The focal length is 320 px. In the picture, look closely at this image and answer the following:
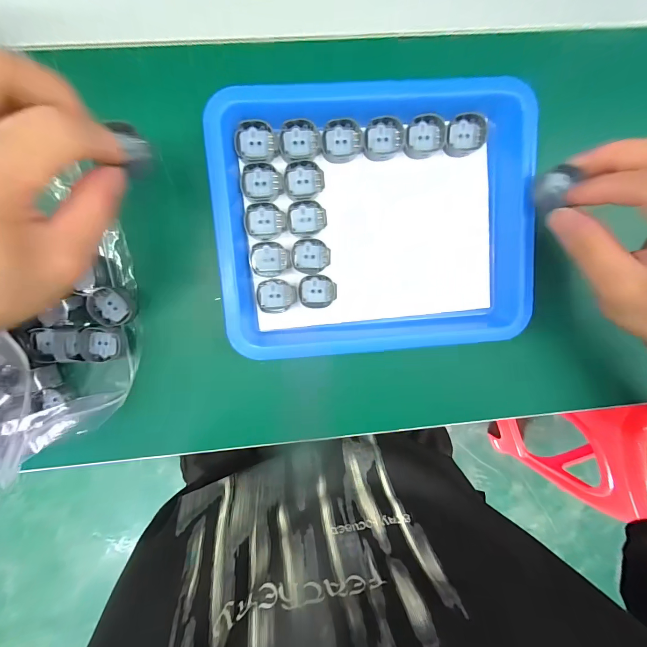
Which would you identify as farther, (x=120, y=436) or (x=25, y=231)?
(x=120, y=436)

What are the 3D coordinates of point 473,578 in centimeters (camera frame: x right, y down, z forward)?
(9.6, 16.3, 20.6)

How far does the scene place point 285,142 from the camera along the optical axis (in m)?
0.22

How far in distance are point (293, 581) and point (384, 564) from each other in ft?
0.20

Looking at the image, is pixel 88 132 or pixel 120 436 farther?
pixel 120 436

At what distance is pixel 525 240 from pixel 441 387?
0.635ft

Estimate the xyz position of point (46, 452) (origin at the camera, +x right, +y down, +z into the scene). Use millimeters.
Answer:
(-202, 94, 235)

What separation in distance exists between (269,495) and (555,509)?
4.020 ft

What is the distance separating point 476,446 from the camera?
3.578 ft

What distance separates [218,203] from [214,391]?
0.23 m

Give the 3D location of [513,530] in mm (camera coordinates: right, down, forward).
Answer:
(140, 153, 238)

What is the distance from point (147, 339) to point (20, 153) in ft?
0.76

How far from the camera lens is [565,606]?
18.4cm

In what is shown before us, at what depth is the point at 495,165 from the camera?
0.24 m

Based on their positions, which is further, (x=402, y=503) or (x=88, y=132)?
(x=402, y=503)

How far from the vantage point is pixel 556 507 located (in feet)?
3.48

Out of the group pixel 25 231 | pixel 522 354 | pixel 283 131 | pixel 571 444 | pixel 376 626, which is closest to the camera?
pixel 25 231

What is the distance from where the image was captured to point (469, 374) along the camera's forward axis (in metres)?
0.35

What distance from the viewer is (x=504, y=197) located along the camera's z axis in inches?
9.25

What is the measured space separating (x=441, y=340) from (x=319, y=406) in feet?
0.64

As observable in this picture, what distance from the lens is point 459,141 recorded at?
230 millimetres

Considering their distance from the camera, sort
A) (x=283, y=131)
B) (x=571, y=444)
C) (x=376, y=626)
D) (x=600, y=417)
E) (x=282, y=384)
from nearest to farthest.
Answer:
(x=376, y=626), (x=283, y=131), (x=282, y=384), (x=600, y=417), (x=571, y=444)

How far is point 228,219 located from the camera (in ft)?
0.70
